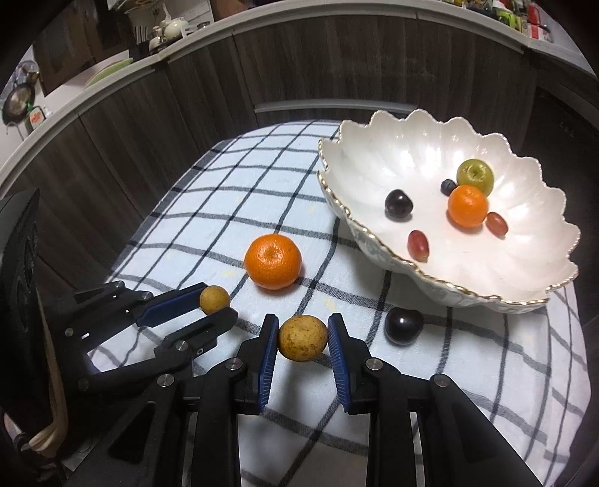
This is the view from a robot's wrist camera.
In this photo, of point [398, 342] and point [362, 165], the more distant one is point [362, 165].
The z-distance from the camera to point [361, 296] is 18.1 centimetres.
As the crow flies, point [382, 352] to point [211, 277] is 16.8 centimetres.
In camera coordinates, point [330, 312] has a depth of 17.7 centimetres.
